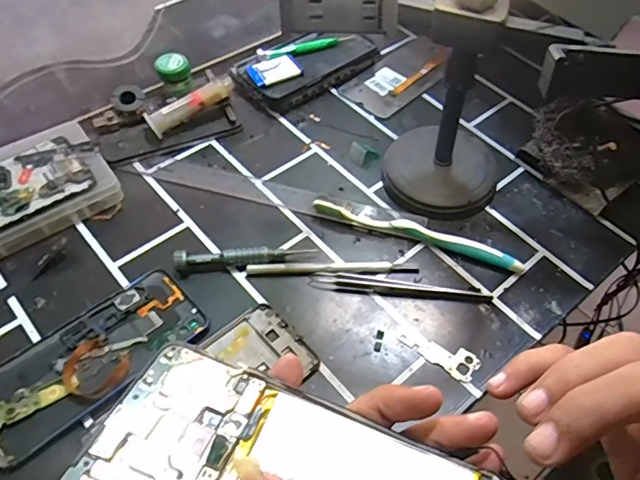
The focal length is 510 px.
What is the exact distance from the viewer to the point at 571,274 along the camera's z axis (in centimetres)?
41.2

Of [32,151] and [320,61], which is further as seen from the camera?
[320,61]

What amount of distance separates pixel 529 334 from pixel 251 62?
1.284 ft

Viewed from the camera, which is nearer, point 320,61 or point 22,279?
point 22,279

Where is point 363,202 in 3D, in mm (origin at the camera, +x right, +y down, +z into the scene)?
(42, -34, 469)

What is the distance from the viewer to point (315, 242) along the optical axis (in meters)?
0.443

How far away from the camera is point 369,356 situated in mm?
379

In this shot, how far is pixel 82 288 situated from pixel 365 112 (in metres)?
0.310

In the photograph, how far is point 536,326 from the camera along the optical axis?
38.3 cm

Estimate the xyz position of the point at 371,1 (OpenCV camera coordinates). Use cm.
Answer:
(3.6, -15.8, 34.8)

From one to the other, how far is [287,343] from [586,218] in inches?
11.44

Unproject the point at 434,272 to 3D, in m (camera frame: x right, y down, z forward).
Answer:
(0.097, 0.027, 0.420)

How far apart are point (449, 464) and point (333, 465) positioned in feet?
0.146

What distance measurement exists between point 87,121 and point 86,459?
417 millimetres

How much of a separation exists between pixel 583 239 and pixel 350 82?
0.297 m

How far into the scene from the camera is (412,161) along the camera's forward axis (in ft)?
1.542

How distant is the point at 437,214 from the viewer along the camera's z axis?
451mm

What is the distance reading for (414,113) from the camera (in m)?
0.542

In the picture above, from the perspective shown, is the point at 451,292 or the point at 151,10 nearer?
the point at 451,292

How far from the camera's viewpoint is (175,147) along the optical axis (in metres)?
0.518

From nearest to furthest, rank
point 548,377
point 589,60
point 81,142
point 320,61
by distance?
point 548,377
point 589,60
point 81,142
point 320,61

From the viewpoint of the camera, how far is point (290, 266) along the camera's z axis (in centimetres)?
42.4

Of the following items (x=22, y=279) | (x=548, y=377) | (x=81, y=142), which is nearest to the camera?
(x=548, y=377)
